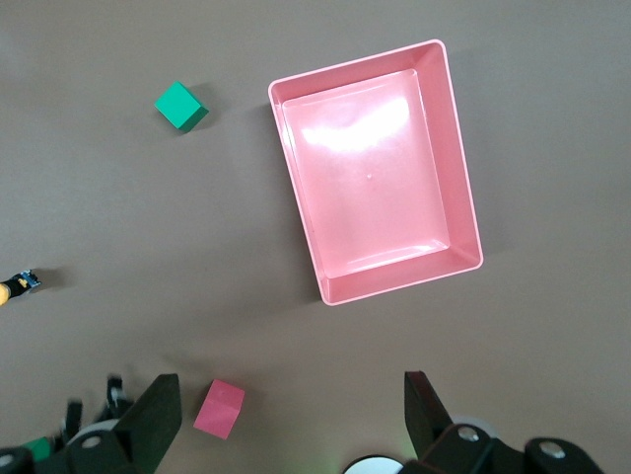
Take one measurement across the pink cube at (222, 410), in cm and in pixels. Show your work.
Real span ≈ 5.9 cm
Opposite edges: (204, 402), (236, 416)
Span in the image = √((236 - 204)² + (416 - 402)²) = 35 px
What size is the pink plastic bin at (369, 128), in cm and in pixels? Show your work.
Real span ≈ 32.4 cm
Opposite edges: (354, 61), (411, 283)
Span in the image = √((411 - 354)² + (283 - 61)²) = 229 px
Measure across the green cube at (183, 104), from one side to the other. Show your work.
Real span ≈ 4.9 cm
Opposite edges: (169, 119), (192, 96)
Span in the image = √((192 - 169)² + (119 - 96)²) = 33 px
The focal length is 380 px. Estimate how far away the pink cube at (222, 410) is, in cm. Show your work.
Depth = focal length · real span / span in the image = 380 · 5.9 / 35 = 64.1 cm
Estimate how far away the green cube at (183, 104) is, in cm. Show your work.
Depth = focal length · real span / span in the image = 380 · 4.9 / 33 = 56.4 cm
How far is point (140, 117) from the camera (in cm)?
59.4
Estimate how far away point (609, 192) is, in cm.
63.7
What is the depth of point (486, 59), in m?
0.59
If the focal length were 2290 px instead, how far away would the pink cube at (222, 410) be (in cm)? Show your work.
Depth = focal length · real span / span in the image = 2290 · 5.9 / 35 = 386.0 cm
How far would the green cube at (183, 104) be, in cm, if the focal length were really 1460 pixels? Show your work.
Depth = focal length · real span / span in the image = 1460 · 4.9 / 33 = 216.8 cm
